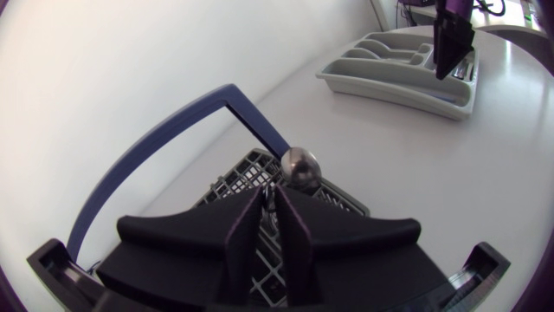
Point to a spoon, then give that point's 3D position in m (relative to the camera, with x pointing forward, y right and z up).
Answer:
[301,165], at (0.126, 0.021, -0.015)

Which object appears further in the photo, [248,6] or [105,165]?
[248,6]

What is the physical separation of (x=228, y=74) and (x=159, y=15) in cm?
30.6

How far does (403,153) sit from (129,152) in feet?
1.000

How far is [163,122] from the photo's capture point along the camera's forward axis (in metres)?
0.092

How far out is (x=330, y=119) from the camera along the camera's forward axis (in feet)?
1.265

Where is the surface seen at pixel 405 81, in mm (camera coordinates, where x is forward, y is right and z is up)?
(314, 277, 122)

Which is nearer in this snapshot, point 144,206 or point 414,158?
point 414,158

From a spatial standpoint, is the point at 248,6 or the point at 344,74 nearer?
the point at 344,74

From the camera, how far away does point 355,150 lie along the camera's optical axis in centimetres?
29.1

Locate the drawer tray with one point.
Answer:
(390, 84)

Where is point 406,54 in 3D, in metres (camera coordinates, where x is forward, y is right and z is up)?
(0.374, 0.351, 0.222)

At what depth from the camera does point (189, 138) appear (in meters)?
0.583

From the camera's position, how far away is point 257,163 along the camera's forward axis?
20.4 cm

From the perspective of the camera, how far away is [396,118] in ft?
0.938

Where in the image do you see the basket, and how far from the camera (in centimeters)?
[238,177], 20.2 centimeters

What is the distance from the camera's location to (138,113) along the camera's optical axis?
0.481 m

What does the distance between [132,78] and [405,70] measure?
2.236 feet

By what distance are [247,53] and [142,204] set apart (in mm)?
621

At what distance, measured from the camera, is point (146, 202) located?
21.39 inches
